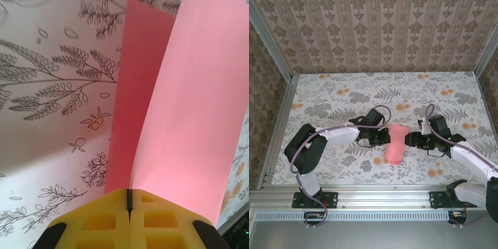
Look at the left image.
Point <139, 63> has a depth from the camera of 5.0 in.
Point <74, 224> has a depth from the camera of 2.5 in.
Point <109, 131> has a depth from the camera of 5.1 in.
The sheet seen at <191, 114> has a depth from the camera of 4.6 in.
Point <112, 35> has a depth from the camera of 4.4 in.
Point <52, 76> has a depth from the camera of 3.9 in.
